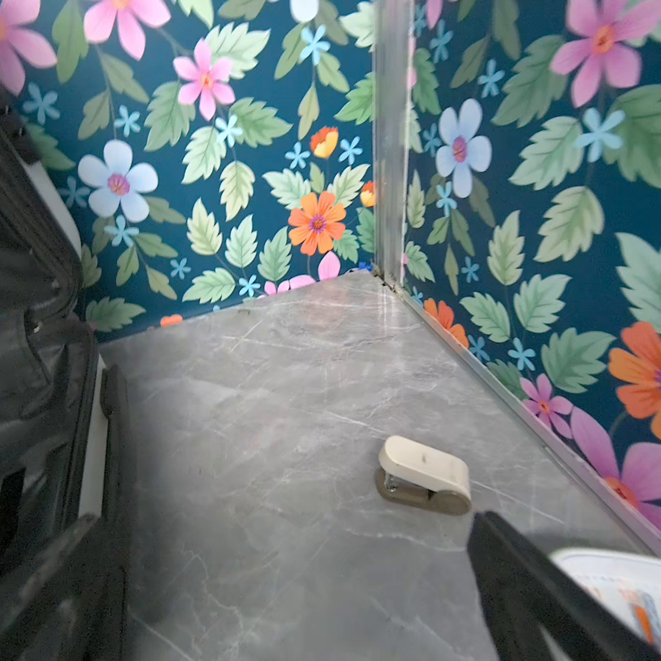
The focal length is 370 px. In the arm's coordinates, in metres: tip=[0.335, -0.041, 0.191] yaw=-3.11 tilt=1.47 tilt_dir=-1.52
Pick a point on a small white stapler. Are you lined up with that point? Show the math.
Small white stapler: at (426, 475)
Spot straight below the gripper: below the image
Error right in the image ≈ 0.076 m
Error up in the image ≈ 0.108 m
Image right, in the arm's axes = (cos(yaw), sin(yaw)) = (cos(-3.11), sin(-3.11)) = (-1.000, -0.032)
Image up, in the arm's axes = (-sin(yaw), cos(yaw)) = (0.032, -1.000)
Move = error right * image right + error up * image up = 0.076 * (-1.000, -0.032) + 0.108 * (0.032, -1.000) = (-0.073, -0.110) m
Target = tip + move = (0.335, -0.041) + (-0.073, -0.110) = (0.262, -0.151) m
Length of the move = sqrt((-0.073)^2 + (-0.110)^2) = 0.132 m
Lined up (within 0.02 m)? 0.132 >= 0.02, so no
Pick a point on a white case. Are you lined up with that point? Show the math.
White case: at (660, 606)
Spot straight below the gripper: below the image
Error right in the image ≈ 0.167 m
Error up in the image ≈ 0.029 m
Image right, in the arm's axes = (cos(yaw), sin(yaw)) = (cos(-3.11), sin(-3.11)) = (-1.000, -0.032)
Image up, in the arm's axes = (-sin(yaw), cos(yaw)) = (0.032, -1.000)
Move = error right * image right + error up * image up = 0.167 * (-1.000, -0.032) + 0.029 * (0.032, -1.000) = (-0.166, -0.034) m
Target = tip + move = (0.335, -0.041) + (-0.166, -0.034) = (0.169, -0.075) m
Length of the move = sqrt((-0.166)^2 + (-0.034)^2) = 0.169 m
Lined up (within 0.02 m)? 0.169 >= 0.02, so no
